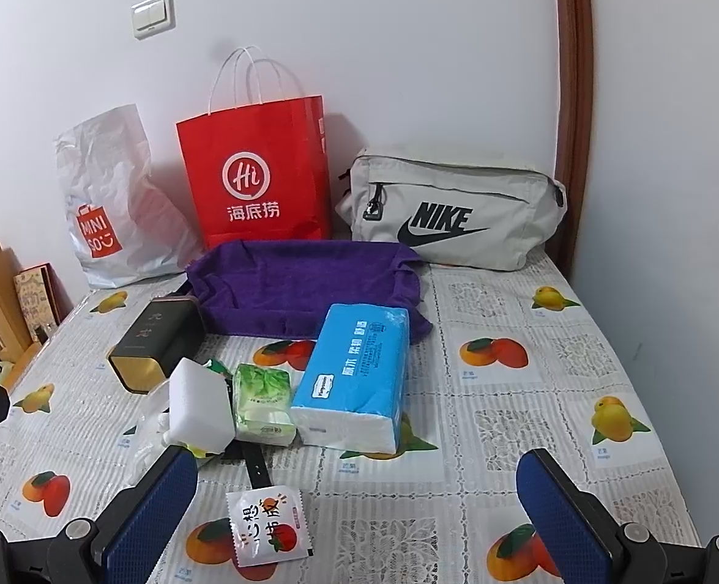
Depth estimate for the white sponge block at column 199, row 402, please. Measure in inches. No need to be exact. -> Its depth is about 11in.
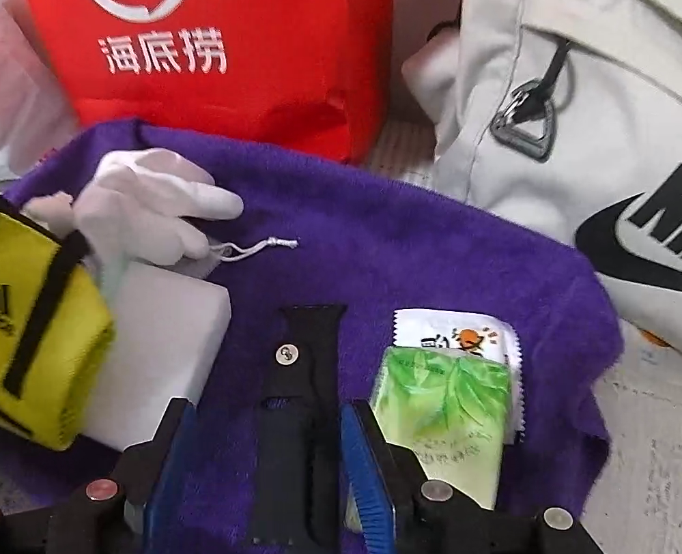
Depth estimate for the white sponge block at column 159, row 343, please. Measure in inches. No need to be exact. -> Its depth is about 6in.
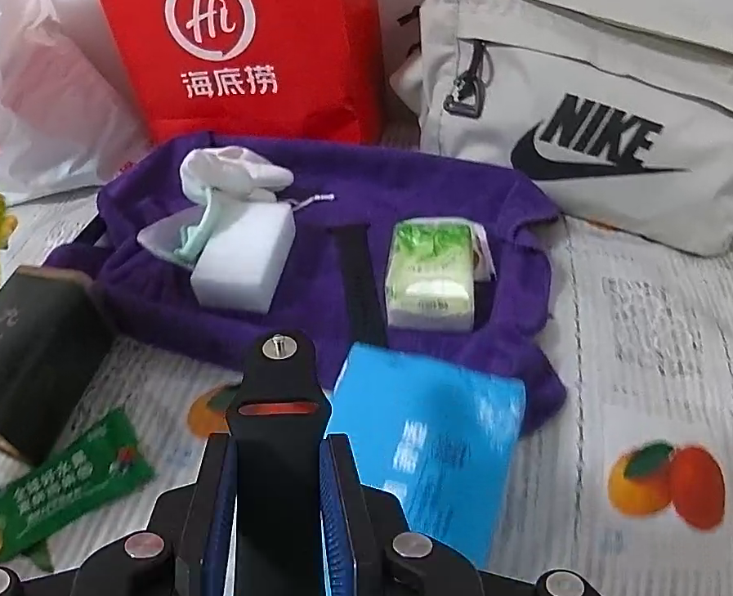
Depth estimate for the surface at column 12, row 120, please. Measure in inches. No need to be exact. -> Its depth is about 14in.
